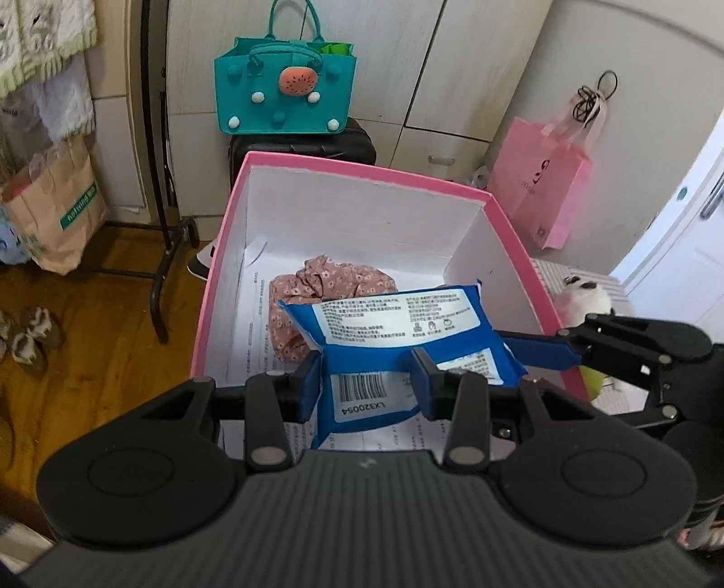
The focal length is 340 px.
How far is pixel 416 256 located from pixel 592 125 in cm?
70.8

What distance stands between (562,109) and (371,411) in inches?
36.09

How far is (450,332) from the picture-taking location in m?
0.176

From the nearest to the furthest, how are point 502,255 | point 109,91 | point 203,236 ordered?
1. point 502,255
2. point 109,91
3. point 203,236

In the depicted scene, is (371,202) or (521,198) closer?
(371,202)

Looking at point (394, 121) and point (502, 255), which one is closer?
point (502, 255)

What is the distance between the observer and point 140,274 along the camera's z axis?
81.6 centimetres

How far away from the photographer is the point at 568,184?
67.1 centimetres

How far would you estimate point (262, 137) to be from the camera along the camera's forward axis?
27.64 inches

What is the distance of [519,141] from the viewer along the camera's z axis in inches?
32.58

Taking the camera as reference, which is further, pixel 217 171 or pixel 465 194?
pixel 217 171

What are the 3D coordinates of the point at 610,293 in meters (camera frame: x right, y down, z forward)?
(0.390, 0.021, 0.436)

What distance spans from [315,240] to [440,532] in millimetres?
267

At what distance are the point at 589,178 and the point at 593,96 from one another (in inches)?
8.57

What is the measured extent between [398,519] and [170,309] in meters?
1.073

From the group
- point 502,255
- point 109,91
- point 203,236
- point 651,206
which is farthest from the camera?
point 203,236

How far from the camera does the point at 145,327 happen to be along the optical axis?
86.0 centimetres

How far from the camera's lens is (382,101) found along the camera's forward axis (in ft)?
2.899

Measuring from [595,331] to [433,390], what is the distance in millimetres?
113

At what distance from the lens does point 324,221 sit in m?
0.275

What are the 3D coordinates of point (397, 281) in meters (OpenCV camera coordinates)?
(0.031, 0.001, 0.323)

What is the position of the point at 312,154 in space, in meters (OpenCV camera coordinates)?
(-0.122, -0.291, 0.739)

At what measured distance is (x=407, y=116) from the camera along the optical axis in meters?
0.943
